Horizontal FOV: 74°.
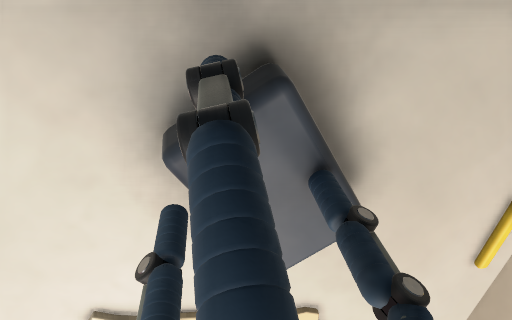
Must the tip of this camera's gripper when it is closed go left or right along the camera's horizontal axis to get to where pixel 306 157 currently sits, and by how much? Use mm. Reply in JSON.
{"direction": "right", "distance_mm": 36}

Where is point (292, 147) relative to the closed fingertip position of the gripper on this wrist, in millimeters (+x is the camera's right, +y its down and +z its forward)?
(28, -13, 7)

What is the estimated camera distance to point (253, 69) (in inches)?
7.53

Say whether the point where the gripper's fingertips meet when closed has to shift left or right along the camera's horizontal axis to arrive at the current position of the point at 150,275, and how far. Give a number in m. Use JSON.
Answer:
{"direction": "left", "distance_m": 0.040}

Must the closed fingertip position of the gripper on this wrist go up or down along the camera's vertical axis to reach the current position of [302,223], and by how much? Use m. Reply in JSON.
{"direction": "down", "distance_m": 0.035}

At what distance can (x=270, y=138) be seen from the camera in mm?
177

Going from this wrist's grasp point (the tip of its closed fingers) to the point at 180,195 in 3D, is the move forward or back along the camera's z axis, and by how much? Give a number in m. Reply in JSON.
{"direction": "forward", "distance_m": 0.052}

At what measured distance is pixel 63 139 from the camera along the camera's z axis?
0.622 feet

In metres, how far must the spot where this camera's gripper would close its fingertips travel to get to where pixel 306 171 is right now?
0.041

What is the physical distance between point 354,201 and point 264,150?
0.254 ft

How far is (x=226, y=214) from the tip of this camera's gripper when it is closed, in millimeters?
118

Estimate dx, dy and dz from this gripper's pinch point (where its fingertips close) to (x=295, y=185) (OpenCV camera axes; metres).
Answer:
(0.031, 0.009, 0.022)

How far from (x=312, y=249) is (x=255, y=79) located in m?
0.124

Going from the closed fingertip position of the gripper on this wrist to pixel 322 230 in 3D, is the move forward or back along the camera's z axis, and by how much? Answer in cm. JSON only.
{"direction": "forward", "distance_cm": 4.8}

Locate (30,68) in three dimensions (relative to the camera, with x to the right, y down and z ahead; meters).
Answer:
(-0.111, -0.045, 0.167)

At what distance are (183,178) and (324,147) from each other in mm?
80

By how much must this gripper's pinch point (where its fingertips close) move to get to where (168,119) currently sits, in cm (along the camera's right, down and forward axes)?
(-4.3, -2.9, 2.1)

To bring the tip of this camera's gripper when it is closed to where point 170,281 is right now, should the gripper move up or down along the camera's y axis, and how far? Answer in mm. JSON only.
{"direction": "down", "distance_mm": 48}

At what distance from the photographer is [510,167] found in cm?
28.4

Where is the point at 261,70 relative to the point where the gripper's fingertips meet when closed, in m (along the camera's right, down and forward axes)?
(0.011, -0.053, 0.004)
